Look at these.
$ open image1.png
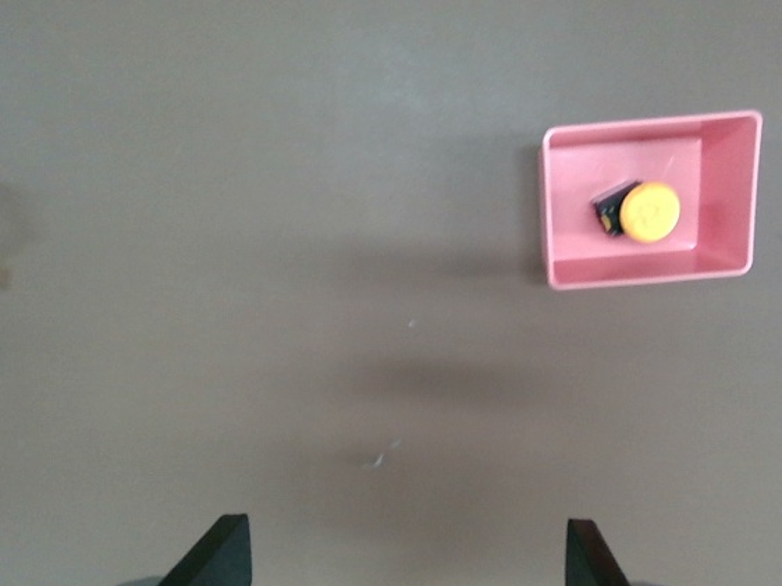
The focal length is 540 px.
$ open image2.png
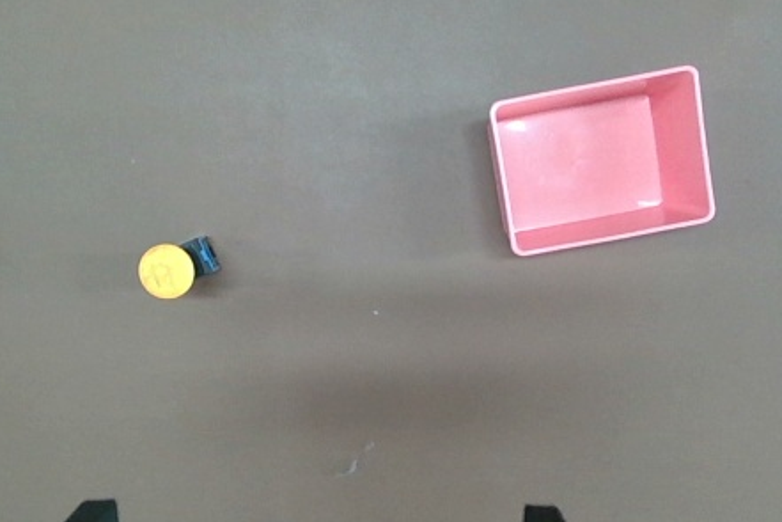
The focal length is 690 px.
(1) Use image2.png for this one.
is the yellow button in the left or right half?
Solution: left
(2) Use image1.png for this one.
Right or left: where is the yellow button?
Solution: right
